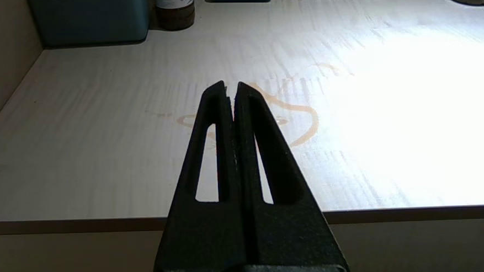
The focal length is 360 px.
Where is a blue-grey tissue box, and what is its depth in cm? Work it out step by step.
Location: (88, 3)
Opposite edges: (31, 10), (147, 2)
Span in the image = sqrt((147 - 31)^2 + (10 - 2)^2) = 116 px
Actual span: about 16.8 cm
Depth = focal length * actual span / span in the image = 360 * 16.8 / 116 = 52.1 cm
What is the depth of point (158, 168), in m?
0.359
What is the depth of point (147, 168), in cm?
36.0
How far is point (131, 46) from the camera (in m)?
0.554
